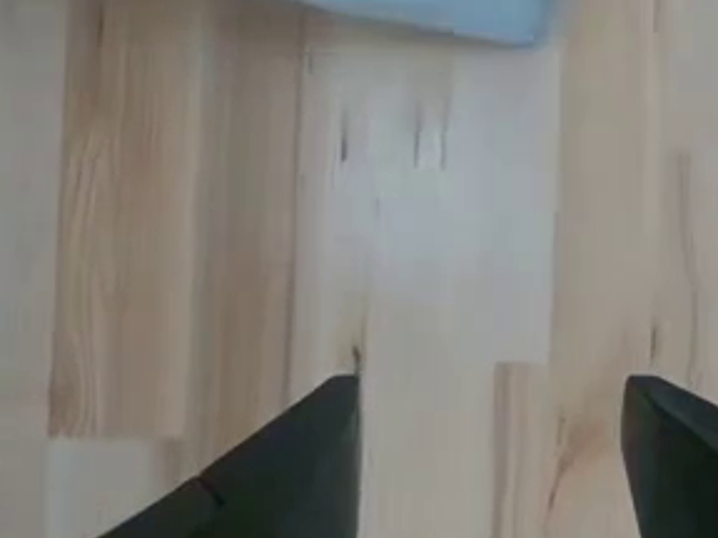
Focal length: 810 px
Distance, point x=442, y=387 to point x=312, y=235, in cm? Roughly 7.3 cm
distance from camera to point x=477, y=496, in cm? Roughly 29.9 cm
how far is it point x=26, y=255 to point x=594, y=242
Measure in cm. Roughly 20.2 cm
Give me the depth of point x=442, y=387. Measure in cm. Roughly 29.6 cm
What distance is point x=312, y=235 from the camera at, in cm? Roughly 28.7 cm
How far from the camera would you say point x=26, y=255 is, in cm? Roughly 27.2 cm
